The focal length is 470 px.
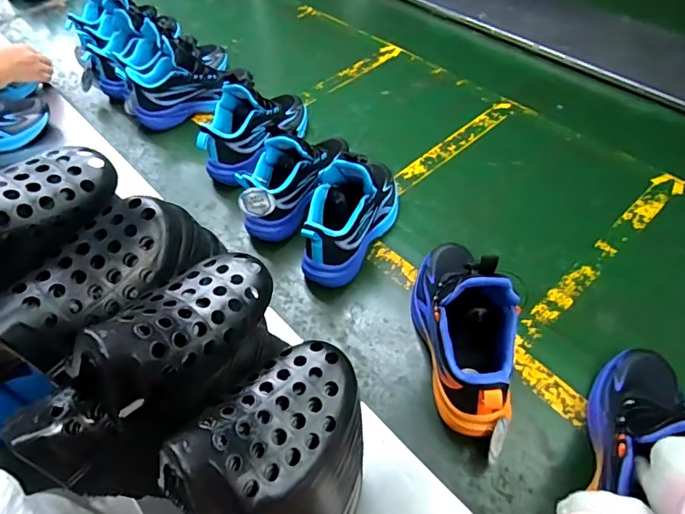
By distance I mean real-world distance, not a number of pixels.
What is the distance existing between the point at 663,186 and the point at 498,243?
1.040 ft

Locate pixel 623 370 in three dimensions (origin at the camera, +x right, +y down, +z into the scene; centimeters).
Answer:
(31.0, 12.5, 52.1)

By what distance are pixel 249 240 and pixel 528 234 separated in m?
0.425

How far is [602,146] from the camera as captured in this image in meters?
0.842

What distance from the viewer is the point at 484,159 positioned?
819 millimetres

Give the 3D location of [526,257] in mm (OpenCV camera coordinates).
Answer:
(268, 1, 687)

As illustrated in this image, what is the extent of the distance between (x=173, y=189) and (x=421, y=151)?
17.47 inches

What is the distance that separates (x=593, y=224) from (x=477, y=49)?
570mm

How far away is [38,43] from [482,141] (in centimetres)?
113.6

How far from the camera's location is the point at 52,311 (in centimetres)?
34.8

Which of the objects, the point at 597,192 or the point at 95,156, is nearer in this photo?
the point at 95,156

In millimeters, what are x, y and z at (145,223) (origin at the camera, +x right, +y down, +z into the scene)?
(-159, -27, 381)

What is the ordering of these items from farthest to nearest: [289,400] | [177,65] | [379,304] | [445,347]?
[177,65] > [379,304] > [445,347] > [289,400]

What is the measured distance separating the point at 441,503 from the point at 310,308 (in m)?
0.283

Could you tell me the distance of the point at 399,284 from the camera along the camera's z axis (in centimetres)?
66.2

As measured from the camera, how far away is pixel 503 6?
3.991ft

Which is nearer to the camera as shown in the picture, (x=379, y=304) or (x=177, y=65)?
(x=379, y=304)

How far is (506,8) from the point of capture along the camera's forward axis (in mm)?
1211

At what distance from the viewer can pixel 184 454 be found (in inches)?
10.71

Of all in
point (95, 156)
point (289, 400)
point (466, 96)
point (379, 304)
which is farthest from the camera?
point (466, 96)

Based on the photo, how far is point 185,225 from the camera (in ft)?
1.320

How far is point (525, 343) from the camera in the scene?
59.1 cm

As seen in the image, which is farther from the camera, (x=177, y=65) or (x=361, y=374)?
(x=177, y=65)
